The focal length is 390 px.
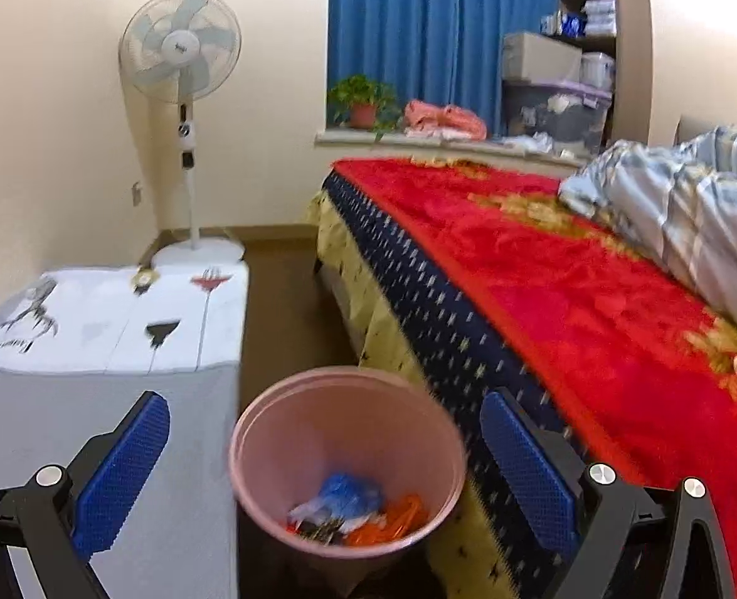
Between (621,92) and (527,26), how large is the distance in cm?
82.6

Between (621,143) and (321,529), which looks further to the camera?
(621,143)

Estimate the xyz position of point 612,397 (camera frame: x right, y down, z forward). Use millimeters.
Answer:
(203, 80, 264)

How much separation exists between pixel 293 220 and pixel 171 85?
0.841 meters

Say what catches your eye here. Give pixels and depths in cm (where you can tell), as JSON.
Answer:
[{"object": "pink bin", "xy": [347, 465], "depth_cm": 53.4}, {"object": "red blanket", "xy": [574, 303], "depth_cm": 39.2}, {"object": "standing fan", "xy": [182, 59], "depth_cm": 99.6}, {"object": "striped quilt", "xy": [712, 204]}]

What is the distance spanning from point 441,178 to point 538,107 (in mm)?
1599

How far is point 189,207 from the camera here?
138.4 cm

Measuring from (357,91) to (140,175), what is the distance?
1.101 m

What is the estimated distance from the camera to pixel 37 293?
544mm

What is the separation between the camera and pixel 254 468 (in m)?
0.397

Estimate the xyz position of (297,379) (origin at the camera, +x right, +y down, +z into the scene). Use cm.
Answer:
(-8.5, 9.9, 45.9)

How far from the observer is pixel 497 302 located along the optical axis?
0.404 meters

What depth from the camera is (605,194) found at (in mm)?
789

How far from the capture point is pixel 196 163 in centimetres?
147.7

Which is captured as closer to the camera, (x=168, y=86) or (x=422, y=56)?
(x=168, y=86)

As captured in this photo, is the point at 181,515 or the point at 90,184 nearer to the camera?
the point at 181,515

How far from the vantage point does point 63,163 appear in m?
0.679

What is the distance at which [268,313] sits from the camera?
1256 millimetres
